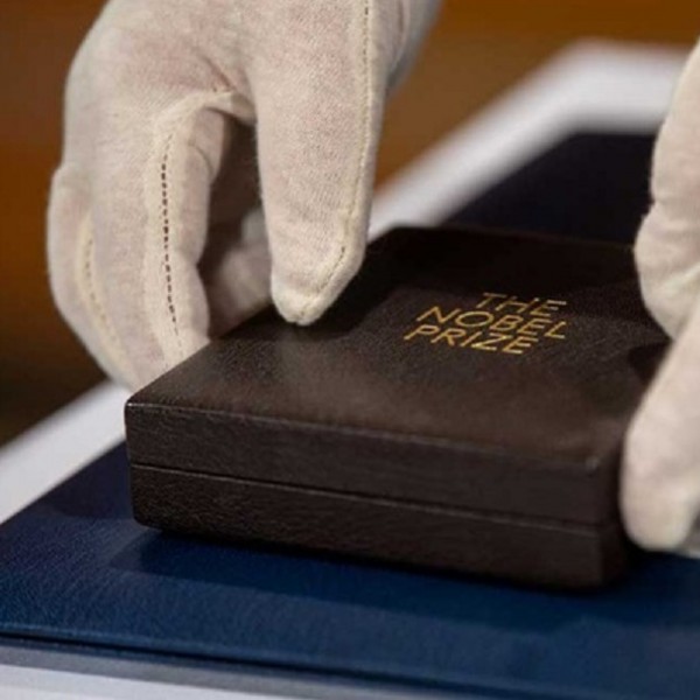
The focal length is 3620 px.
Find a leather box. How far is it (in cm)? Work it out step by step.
Position in the image: (415, 415)
Edge pixels: (131, 462), (653, 369)
Apparent size = sqrt((653 - 131)**2 + (462 - 369)**2) = 530 px
Actual size ~ 11.5 cm
Depth = focal length * actual size / apparent size = 3620 * 11.5 / 530 = 78.5 cm
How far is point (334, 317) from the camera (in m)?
0.828
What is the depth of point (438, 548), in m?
0.774
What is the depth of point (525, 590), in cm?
77.6
